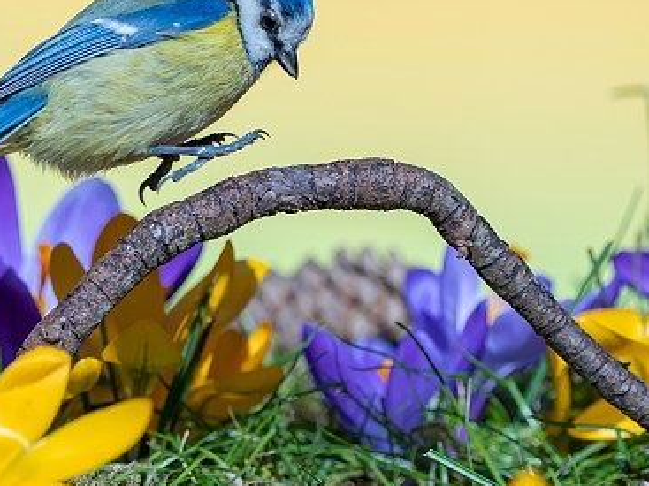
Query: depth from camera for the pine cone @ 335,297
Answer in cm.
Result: 76.4 cm
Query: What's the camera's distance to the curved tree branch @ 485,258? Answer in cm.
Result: 50.5 cm
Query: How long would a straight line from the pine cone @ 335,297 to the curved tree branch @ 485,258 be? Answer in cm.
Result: 26.1 cm
